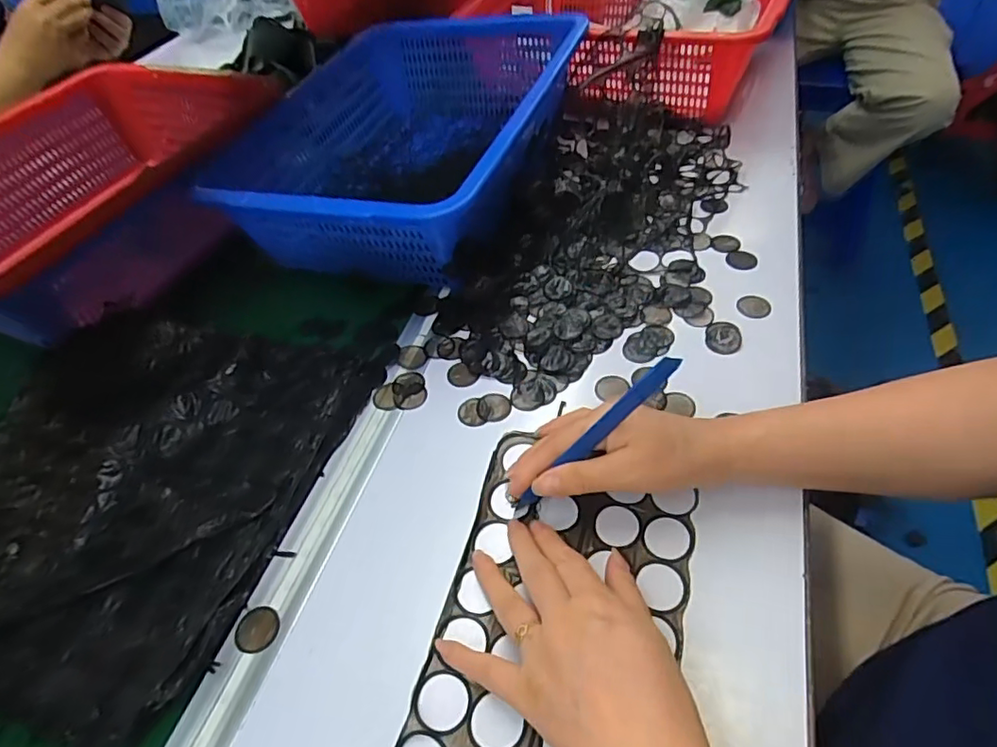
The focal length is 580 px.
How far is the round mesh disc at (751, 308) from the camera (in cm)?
51.0
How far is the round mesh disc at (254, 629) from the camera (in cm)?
37.1
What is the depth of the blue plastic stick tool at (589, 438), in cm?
36.5
